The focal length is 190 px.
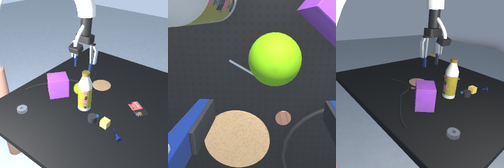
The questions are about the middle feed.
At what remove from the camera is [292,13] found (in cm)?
21.6

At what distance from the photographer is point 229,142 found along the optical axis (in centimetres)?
27.4

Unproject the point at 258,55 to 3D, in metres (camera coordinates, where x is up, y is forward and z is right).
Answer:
(0.027, 0.184, 0.007)

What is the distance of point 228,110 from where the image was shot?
262 mm

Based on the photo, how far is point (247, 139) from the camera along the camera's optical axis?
0.887 feet

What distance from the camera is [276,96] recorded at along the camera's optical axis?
251 mm

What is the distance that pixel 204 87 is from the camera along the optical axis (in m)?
0.25

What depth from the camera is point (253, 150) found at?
0.28 m

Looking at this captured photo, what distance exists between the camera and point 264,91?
0.25 m

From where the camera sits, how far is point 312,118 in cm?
25.7
